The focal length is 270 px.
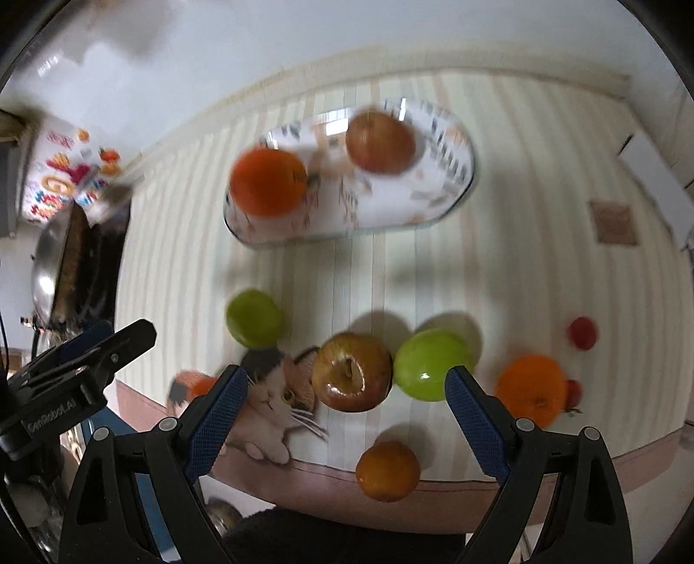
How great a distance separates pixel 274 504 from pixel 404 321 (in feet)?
0.93

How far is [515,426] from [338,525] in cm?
27.1

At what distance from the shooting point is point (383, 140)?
19.2 cm

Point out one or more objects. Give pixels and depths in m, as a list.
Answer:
- plate [433, 203]: 0.221 m
- tabletop [520, 216]: 0.206 m
- brown apple [352, 372]: 0.188 m

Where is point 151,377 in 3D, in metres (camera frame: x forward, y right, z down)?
(0.344, -0.323, 0.137)

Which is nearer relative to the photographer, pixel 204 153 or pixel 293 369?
pixel 293 369

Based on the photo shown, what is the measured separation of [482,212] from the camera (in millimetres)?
220

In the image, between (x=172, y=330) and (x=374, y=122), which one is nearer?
(x=374, y=122)

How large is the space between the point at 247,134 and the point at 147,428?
1.740 ft

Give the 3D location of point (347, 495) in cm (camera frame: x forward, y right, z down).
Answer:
(22.1, 0.2, 20.8)

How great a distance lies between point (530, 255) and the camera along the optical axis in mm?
200

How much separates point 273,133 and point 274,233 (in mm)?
136

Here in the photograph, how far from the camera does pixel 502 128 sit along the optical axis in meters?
0.22

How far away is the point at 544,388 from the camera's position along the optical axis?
0.473 ft

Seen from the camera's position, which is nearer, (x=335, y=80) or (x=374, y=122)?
(x=374, y=122)

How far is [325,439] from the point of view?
23.8 centimetres

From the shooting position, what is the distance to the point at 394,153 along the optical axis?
0.20 metres

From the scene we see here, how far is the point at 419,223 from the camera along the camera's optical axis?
8.35 inches
